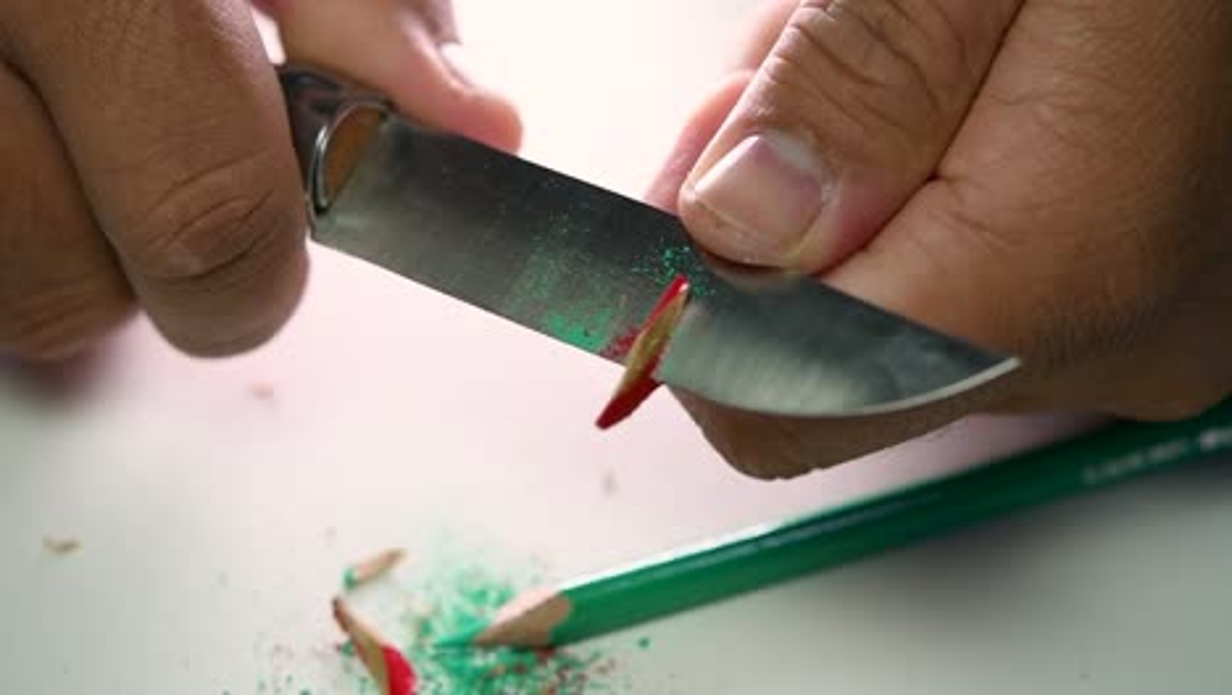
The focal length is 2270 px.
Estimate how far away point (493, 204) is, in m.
0.263
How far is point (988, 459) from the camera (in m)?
0.310
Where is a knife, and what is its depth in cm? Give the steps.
Position in the image: (601, 267)
Opposite edges: (296, 146), (985, 383)
Size in the image = sqrt((985 - 296)^2 + (383 - 146)^2) = 729 px
Physical size ≈ 8.2 cm
Depth = focal length * physical size / size in the image = 2270 * 8.2 / 729 = 25.5 cm
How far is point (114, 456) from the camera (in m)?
0.308
